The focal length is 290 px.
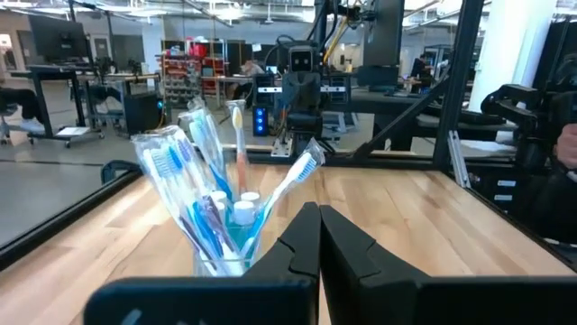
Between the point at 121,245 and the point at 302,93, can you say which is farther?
the point at 302,93

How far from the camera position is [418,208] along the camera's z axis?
56.2 centimetres

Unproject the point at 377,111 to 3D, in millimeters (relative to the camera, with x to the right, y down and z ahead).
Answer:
(313, -195, 1059)

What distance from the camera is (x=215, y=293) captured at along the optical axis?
0.035 meters

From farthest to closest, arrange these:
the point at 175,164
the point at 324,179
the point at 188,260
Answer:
the point at 324,179, the point at 188,260, the point at 175,164

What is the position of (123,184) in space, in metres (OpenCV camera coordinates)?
(-0.344, 0.040, 0.597)

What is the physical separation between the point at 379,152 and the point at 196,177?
651 mm

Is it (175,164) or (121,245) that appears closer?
(175,164)

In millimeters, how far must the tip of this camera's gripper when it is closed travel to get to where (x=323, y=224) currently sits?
22

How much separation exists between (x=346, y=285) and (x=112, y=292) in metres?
0.050

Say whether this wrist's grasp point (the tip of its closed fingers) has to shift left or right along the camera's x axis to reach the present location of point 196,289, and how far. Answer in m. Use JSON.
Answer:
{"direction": "left", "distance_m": 0.022}

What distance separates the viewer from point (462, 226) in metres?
0.505

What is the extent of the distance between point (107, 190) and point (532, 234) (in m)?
0.760

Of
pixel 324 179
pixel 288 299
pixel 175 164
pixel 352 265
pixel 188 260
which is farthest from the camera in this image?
pixel 324 179

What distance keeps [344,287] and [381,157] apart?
2.557ft

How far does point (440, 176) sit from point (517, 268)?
346mm

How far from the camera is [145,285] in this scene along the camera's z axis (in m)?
0.035

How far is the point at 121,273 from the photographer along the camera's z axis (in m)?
0.365

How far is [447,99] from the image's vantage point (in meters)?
0.705

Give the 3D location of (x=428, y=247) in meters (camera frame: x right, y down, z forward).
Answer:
(0.210, 0.125, 0.442)

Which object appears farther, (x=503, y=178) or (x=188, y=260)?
(x=503, y=178)

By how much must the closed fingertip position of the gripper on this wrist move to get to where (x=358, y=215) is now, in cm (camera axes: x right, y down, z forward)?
(11.2, 7.1, 42.1)

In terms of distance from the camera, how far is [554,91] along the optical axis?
0.664 metres

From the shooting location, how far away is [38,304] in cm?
31.5

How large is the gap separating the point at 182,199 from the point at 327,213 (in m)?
0.218

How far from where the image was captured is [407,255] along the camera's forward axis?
0.423 metres

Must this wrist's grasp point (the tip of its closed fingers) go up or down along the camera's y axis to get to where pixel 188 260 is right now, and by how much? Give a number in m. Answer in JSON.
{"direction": "down", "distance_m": 0.110}
